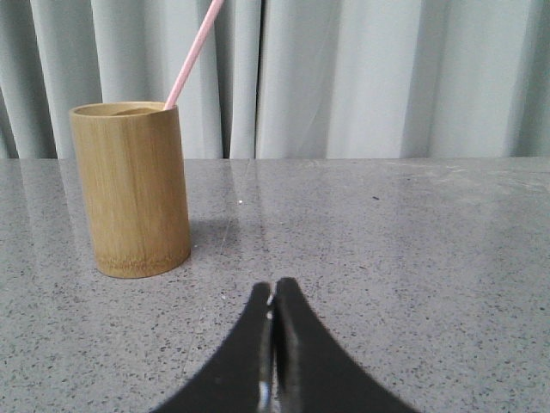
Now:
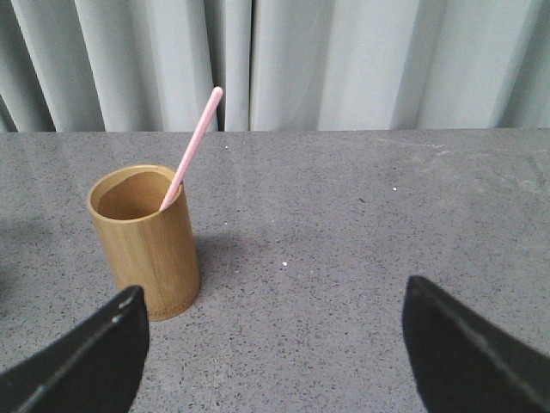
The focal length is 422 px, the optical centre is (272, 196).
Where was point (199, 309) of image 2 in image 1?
[187, 269]
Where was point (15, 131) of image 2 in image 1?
[16, 157]
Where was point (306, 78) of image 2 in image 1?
[312, 107]
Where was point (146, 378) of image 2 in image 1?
[110, 324]
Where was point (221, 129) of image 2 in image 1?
[226, 156]
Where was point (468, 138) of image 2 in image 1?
[484, 162]
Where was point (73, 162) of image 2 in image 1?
[69, 174]
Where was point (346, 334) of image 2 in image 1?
[367, 290]
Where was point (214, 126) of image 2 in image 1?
[219, 154]
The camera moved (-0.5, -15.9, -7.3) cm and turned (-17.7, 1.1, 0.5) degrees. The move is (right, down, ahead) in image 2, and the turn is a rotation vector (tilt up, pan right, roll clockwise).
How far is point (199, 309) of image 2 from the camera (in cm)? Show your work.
In image 1: (187, 269)
Lens distortion: small
Corrected for the turn = (187, 269) rotated by (17.7, -1.1, -0.5) degrees = (179, 138)
Shift in y = 138 - 309 = -171 px
Pixels from centre = 138 - 196 = -58 px
Depth = (focal length × move down - pixels from centre × move ahead) / shift = (422 × (-15.9) - (-58) × (-7.3)) / (-171) = (-6709.8 - 423.4) / (-171) = -7133.2 / (-171) = 41.7 cm
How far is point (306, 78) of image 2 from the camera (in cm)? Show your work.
In image 1: (312, 107)
Lens distortion: small
Corrected for the turn = (312, 107) rotated by (17.7, -1.1, -0.5) degrees = (307, -44)
Shift in y = -44 - 78 = -122 px
Pixels from centre = -44 - 196 = -240 px
Depth = (focal length × move down - pixels from centre × move ahead) / shift = (422 × (-15.9) - (-240) × (-7.3)) / (-122) = (-6709.8 - 1752) / (-122) = -8461.8 / (-122) = 69.4 cm
